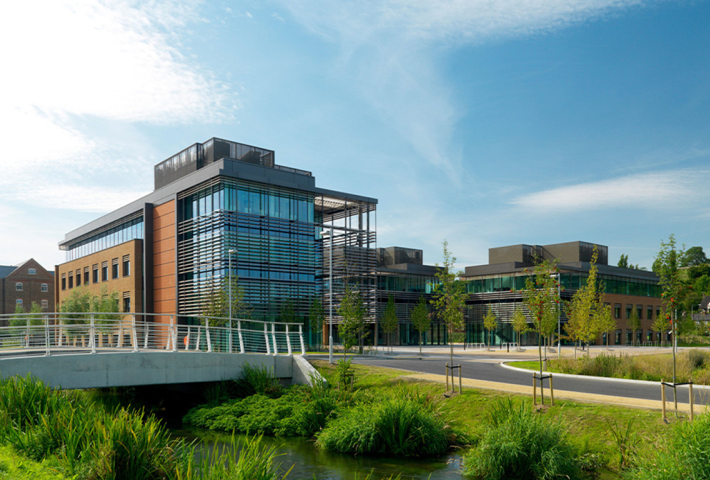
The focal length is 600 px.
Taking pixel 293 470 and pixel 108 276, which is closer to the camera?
pixel 293 470

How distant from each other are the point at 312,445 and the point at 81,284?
1941 inches

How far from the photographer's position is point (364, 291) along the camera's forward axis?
4837 cm

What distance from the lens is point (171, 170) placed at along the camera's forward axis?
4833 centimetres

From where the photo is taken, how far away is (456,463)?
13.5 m

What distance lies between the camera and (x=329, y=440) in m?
15.6

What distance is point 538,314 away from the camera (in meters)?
17.8

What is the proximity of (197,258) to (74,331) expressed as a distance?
1429 centimetres

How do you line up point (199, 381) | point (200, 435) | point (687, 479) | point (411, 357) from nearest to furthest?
point (687, 479)
point (200, 435)
point (199, 381)
point (411, 357)

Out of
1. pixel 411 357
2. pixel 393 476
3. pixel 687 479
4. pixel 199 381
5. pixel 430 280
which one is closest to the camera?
pixel 687 479

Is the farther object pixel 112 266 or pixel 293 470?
pixel 112 266

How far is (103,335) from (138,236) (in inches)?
343

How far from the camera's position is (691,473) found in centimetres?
898

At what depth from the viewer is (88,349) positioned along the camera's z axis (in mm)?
20765

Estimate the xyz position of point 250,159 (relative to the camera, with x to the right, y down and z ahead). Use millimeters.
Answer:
(-7799, -5966, 44776)

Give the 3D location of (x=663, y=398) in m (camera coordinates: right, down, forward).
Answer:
(6.39, 3.28, 12.42)

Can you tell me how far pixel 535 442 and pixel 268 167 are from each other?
109 ft

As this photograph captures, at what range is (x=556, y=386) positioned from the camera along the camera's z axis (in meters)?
19.4

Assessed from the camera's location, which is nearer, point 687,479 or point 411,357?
point 687,479

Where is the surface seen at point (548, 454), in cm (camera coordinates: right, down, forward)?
(373, 413, 1157)

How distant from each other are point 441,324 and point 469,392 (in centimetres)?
5199

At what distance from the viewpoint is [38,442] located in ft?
35.2

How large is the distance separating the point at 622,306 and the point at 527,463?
212 feet
